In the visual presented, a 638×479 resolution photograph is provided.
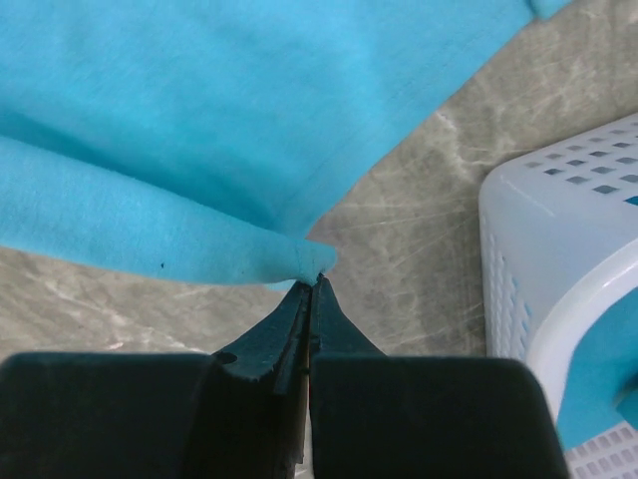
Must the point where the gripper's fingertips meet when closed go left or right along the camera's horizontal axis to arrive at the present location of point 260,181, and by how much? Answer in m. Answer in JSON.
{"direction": "left", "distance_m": 0.024}

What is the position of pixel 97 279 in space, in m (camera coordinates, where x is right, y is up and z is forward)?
(-0.110, -0.020, 0.186)

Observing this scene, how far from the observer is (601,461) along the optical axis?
12.91 inches

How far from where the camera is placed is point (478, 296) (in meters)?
0.258

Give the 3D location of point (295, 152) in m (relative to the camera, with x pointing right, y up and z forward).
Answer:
(-0.013, 0.037, 0.170)

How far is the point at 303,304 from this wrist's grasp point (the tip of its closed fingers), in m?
0.037

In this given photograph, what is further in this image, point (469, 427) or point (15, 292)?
point (15, 292)

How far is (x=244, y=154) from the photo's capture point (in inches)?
6.47

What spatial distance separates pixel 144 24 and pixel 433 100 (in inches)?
4.49

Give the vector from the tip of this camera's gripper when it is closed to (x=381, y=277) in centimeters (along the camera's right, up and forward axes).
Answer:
(3.7, -0.5, 7.8)

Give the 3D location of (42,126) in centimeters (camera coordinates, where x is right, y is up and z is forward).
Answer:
(-10.4, 4.1, 14.2)

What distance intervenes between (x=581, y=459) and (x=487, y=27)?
0.361 metres

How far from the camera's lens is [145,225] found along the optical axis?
146 mm

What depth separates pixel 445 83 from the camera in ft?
0.539

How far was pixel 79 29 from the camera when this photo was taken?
12.7 centimetres

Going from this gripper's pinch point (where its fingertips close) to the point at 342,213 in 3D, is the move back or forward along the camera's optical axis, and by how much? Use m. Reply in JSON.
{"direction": "forward", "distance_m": 0.045}

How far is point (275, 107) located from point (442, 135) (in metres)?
0.078

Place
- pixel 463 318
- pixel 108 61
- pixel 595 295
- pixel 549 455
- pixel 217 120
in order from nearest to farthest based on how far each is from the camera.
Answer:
pixel 549 455 < pixel 595 295 < pixel 108 61 < pixel 217 120 < pixel 463 318

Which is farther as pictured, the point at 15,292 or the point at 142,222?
the point at 15,292

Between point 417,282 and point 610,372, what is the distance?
6.11 inches

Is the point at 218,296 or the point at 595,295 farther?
the point at 218,296

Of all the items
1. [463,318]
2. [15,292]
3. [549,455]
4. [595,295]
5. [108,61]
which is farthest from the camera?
[463,318]

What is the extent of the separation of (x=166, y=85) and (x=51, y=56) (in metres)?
0.036

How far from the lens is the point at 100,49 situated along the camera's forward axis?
0.132 m

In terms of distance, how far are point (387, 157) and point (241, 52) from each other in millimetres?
77

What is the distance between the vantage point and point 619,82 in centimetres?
18.6

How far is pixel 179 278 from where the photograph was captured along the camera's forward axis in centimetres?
16.1
